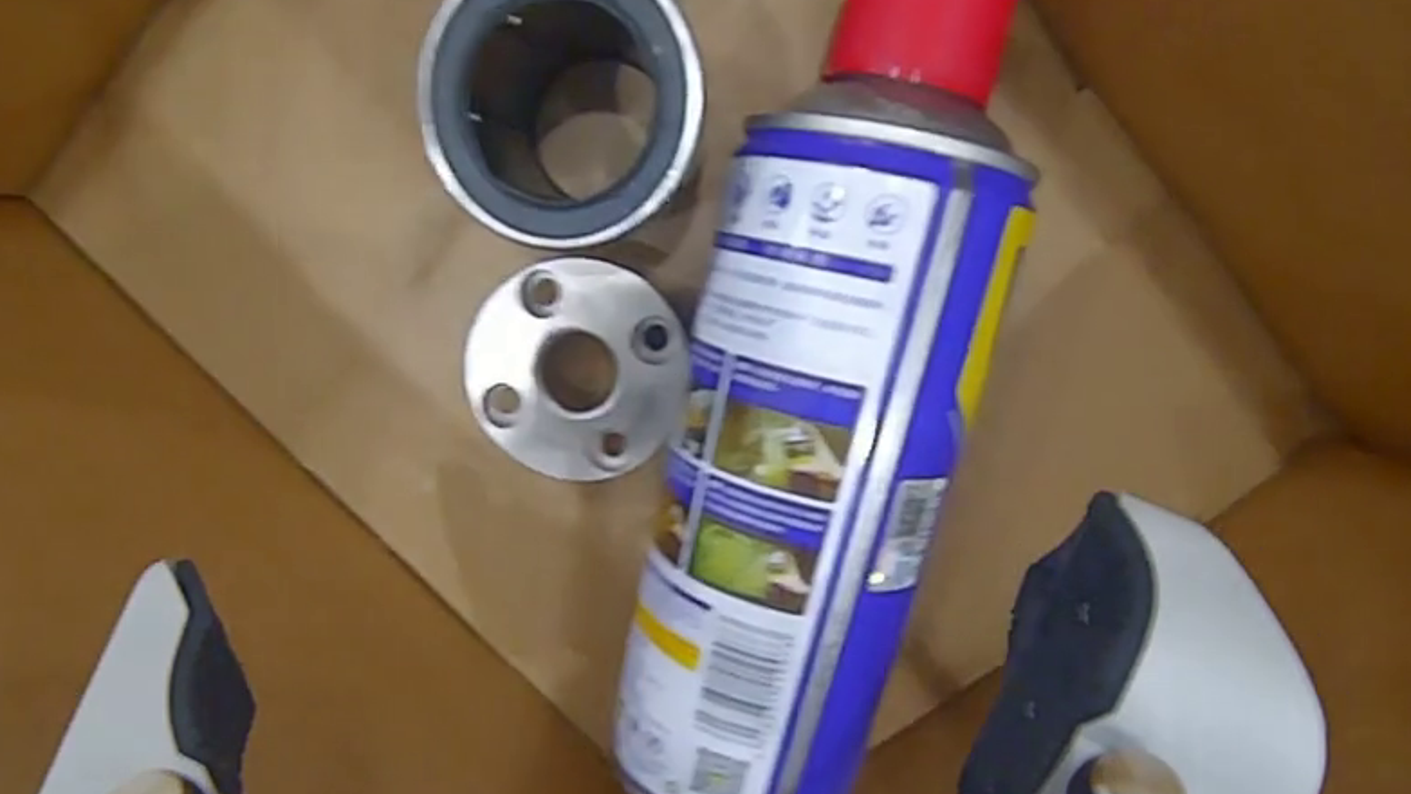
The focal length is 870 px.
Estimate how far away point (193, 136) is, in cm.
22.6
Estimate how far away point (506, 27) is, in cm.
15.7
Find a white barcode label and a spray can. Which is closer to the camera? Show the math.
White barcode label: at (903, 553), depth ≈ 18.2 cm
Spray can: at (877, 215), depth ≈ 15.5 cm
Depths: 15.5 < 18.2
Closer to the camera: spray can
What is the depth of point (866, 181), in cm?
15.4
